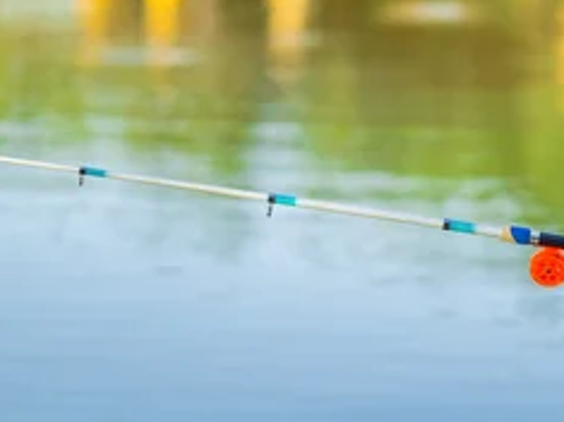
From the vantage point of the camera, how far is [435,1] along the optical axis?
36507 mm

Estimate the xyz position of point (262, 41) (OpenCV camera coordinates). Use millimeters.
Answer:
(-106, -931, 33509)

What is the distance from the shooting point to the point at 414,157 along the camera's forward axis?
25.5 meters

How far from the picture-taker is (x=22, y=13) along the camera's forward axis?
35780 millimetres

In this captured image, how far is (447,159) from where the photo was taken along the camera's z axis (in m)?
25.5

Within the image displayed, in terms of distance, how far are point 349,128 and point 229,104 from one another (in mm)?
1678

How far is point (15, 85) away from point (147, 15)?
19.4ft

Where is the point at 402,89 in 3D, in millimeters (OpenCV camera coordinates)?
(579, -585, 29383)

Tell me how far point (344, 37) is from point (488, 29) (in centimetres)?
100

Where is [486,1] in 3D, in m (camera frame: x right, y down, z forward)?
(1.22, -1.26, 36.45)

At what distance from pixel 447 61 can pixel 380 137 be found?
521 cm

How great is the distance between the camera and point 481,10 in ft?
116

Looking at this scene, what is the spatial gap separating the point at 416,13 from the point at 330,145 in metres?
9.25

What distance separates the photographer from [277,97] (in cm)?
2910

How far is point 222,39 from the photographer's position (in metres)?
33.5

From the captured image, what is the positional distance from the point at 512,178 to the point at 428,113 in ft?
10.9

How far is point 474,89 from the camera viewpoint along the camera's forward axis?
96.5 ft

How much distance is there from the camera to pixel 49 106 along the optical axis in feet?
92.6
